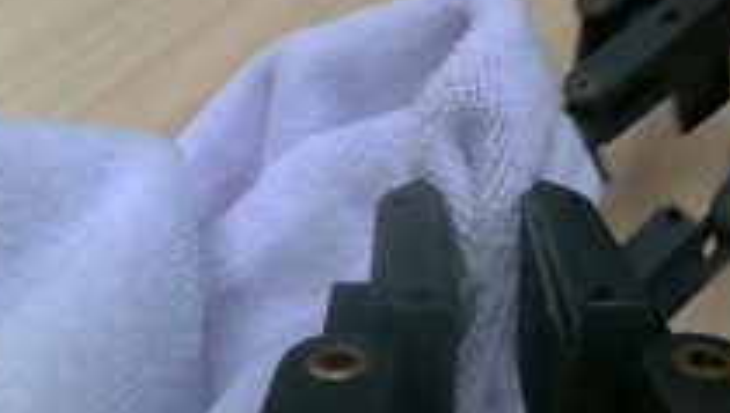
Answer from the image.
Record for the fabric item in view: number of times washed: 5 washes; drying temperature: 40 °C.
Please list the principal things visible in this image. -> A cloth, black grippers, and a wooden surface.
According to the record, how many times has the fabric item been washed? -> 5 washes
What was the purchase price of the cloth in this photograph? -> The purchase price of the cloth cannot be determined from the photograph.
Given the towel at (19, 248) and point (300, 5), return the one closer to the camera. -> towel at (19, 248)
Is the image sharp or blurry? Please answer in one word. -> Blurry
